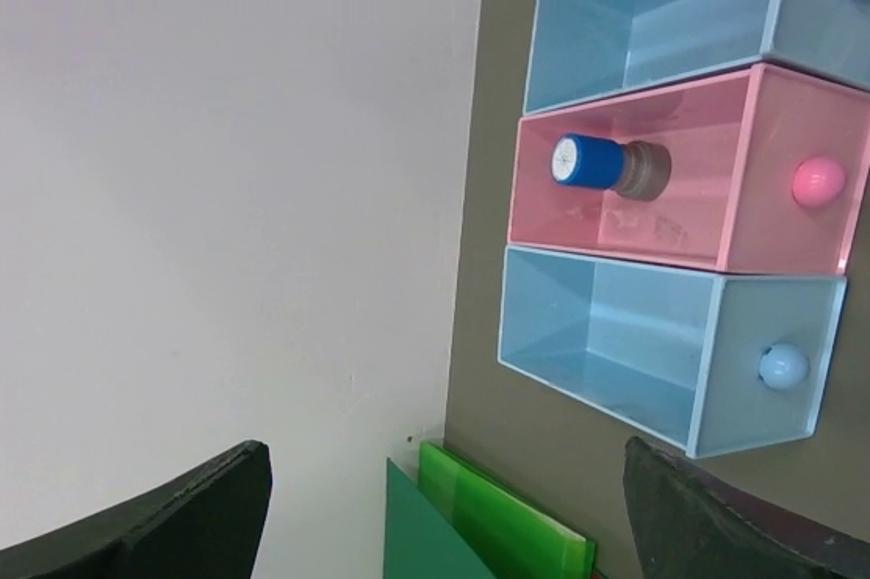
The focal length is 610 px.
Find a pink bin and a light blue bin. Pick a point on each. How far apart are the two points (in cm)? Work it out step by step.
Pink bin: pixel (801, 116), depth ≈ 22.8 cm
Light blue bin: pixel (659, 348), depth ≈ 35.8 cm
Offset across the image ≈ 8.2 cm
Depth offset = 35.8 - 22.8 = 13.0 cm
Straight-line distance = √(offset across the image² + depth offset²) = √(8.2² + 13.0²) = 15.4 cm
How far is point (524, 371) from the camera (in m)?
0.367
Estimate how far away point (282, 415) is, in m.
0.550
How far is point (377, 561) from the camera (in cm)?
62.6
